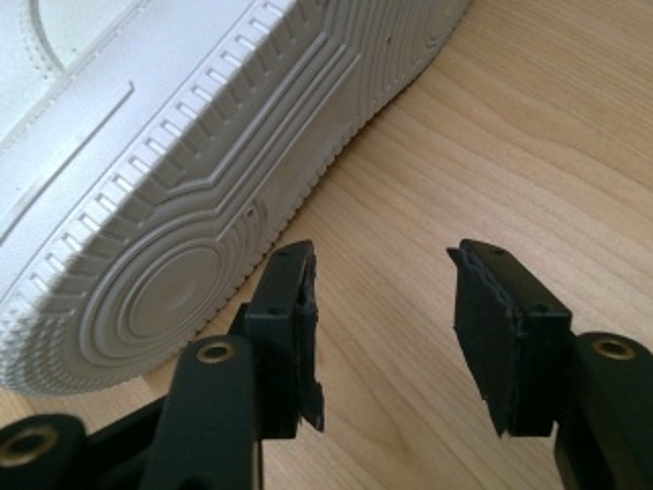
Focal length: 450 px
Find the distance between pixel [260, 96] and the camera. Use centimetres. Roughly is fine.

~11 centimetres

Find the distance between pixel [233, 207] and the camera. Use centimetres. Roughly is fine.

~13 centimetres

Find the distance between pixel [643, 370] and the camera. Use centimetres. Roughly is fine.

~6 centimetres

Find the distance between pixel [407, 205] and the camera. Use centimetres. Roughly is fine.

~17 centimetres

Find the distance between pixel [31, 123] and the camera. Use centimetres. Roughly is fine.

~10 centimetres

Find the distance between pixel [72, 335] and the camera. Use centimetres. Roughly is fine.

~11 centimetres

